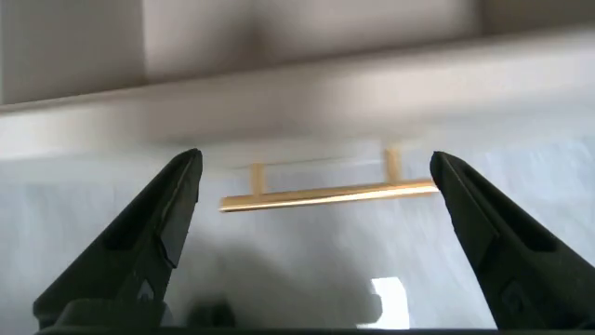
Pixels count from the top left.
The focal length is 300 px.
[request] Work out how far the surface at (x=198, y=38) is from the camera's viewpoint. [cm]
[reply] approx. 30.1 cm
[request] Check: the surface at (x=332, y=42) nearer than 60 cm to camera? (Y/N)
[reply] Y
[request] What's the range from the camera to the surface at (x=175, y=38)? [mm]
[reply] approx. 304 mm
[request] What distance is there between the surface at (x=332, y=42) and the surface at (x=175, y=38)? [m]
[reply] approx. 0.158 m
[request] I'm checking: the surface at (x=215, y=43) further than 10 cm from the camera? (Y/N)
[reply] Y
